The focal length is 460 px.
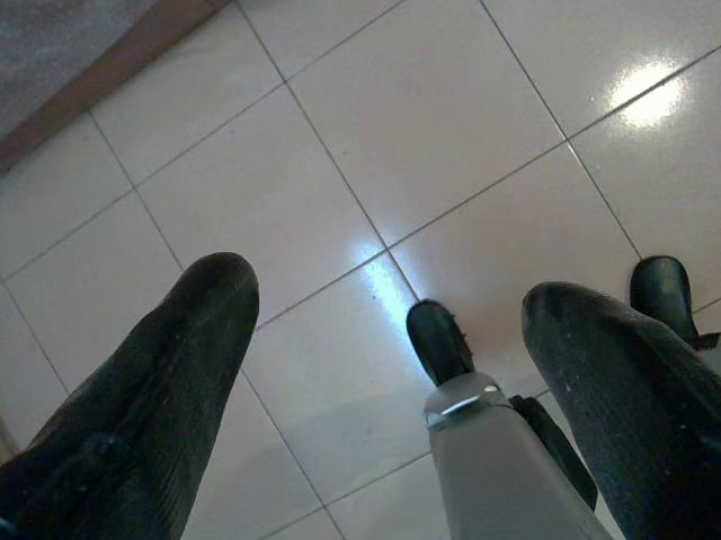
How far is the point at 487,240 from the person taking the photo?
639 millimetres

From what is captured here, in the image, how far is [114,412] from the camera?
0.188 ft

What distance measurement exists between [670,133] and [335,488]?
2.250 feet

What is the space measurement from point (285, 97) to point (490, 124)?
0.29 metres

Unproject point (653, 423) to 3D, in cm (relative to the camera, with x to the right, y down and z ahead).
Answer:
(4.0, 2.2, 6.3)

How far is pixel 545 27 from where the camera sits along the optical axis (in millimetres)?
606

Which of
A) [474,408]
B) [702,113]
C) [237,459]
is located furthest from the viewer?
[237,459]

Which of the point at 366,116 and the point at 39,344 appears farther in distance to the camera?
the point at 39,344

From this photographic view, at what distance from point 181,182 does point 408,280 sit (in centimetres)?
37.7

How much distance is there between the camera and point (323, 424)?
0.69 m

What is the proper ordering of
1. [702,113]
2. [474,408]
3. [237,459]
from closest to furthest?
[474,408] → [702,113] → [237,459]

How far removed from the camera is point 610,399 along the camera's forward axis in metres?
0.07

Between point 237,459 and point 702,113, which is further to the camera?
point 237,459

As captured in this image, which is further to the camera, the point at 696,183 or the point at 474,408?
the point at 696,183

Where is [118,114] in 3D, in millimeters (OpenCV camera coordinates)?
(-382, -242, 712)

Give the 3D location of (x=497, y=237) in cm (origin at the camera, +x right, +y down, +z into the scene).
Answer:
(18.5, -4.3, 63.6)

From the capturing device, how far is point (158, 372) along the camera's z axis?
0.207ft

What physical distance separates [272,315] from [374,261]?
17.7 centimetres

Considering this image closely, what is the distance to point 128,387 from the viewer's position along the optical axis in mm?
60

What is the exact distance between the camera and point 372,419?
0.68 metres

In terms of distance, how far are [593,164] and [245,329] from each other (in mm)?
630

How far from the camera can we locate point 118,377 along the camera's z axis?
0.06 metres

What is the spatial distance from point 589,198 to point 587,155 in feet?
0.19
